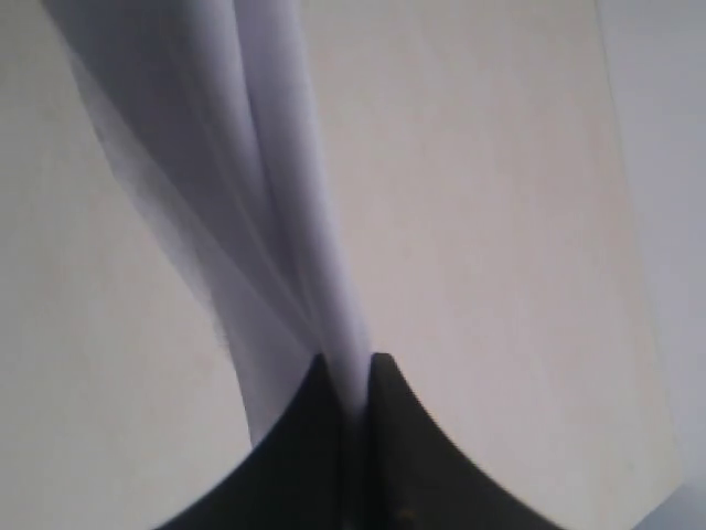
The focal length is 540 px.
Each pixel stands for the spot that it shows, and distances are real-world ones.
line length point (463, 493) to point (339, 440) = 0.025m.
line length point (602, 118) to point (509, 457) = 0.352m.
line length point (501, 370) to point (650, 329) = 0.213m.
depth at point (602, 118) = 0.561m.
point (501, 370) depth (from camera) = 0.518m.
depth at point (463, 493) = 0.068m.
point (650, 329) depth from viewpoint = 0.610m.
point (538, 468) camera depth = 0.547m.
